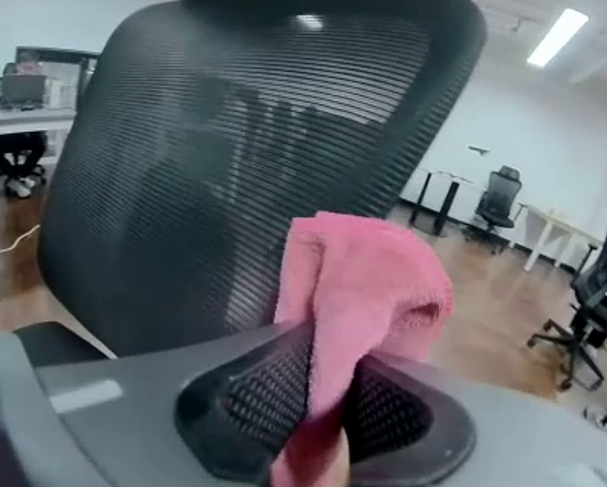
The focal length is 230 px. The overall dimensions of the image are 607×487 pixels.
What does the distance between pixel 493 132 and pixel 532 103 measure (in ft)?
2.444

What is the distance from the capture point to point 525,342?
107.2cm

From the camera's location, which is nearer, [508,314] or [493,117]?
[508,314]

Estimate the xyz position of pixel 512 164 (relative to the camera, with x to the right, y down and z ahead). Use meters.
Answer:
(2.903, -1.022, 2.338)

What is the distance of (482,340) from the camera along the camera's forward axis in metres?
1.107

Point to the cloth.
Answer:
(353, 279)

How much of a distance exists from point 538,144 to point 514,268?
1831 millimetres

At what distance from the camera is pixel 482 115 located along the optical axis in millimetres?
2362

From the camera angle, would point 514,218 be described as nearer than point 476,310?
No

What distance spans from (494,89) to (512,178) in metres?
1.303

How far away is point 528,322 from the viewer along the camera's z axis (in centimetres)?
123.3

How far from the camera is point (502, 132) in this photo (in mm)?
2283

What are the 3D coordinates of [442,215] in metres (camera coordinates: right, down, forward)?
(1.708, -0.317, 2.529)

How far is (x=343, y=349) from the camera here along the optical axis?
0.093m

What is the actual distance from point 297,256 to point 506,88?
3968 millimetres

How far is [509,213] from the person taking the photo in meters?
2.518

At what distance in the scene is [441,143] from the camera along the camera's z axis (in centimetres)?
281.5

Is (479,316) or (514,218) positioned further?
(514,218)
